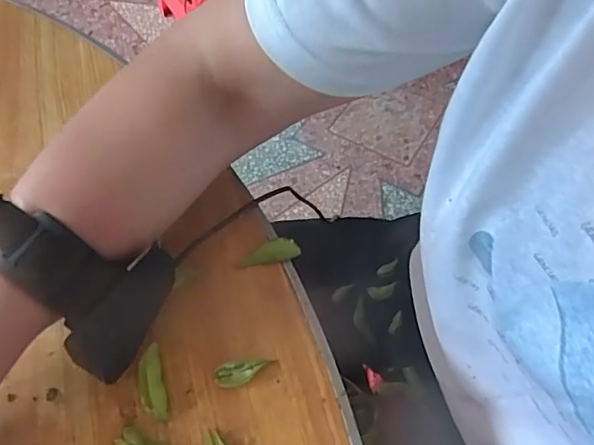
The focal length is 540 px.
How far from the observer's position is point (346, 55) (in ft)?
0.859

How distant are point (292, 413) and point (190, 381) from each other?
0.060 metres

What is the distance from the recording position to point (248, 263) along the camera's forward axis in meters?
0.343

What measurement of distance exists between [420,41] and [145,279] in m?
0.189

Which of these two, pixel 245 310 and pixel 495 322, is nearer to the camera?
pixel 495 322

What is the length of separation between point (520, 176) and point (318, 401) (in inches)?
6.19

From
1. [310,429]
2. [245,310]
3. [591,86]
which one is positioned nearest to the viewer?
[591,86]

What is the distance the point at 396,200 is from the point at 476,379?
894 mm

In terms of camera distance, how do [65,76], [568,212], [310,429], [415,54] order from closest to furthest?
[568,212]
[415,54]
[310,429]
[65,76]

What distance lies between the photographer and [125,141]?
10.82 inches

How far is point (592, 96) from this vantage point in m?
0.218

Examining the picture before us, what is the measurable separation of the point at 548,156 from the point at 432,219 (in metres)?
0.088

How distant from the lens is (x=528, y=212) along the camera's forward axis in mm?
255

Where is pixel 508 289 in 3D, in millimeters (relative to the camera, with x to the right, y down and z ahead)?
(106, 33, 274)

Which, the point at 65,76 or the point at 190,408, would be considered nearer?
the point at 190,408

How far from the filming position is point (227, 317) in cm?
32.6

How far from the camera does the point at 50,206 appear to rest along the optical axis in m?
0.267

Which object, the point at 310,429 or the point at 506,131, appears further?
the point at 310,429

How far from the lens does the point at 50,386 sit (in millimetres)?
305

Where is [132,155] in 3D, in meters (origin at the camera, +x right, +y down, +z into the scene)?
(-0.085, -0.035, 0.280)

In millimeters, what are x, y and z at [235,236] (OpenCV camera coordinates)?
(-40, 9, 348)

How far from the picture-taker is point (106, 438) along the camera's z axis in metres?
0.291

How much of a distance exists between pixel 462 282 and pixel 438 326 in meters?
0.048
